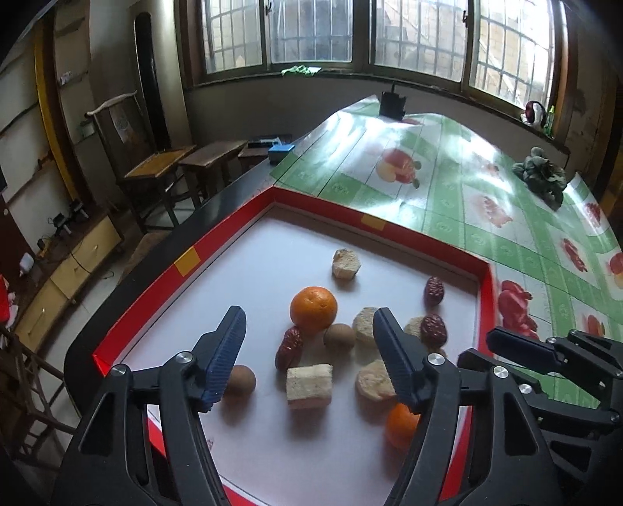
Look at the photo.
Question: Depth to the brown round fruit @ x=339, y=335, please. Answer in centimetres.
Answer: Maybe 15.5 centimetres.

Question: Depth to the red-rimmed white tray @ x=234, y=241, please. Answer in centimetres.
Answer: Maybe 24.7 centimetres.

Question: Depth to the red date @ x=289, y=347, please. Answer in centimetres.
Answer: Maybe 14.7 centimetres.

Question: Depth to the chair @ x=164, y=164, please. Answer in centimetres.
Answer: Maybe 114.8 centimetres.

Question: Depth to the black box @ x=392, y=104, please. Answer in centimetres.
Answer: Maybe 44.3 centimetres.

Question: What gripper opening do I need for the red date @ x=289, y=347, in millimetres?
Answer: Around 16 millimetres, I'd say.

